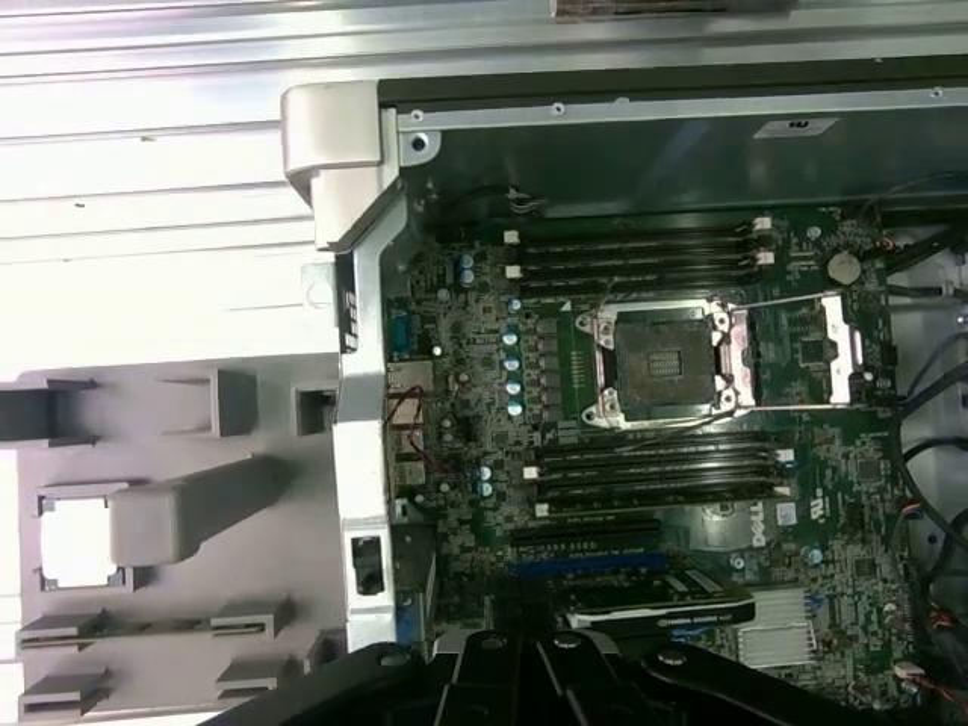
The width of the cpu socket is 9 cm.
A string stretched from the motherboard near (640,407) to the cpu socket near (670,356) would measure 4 cm.
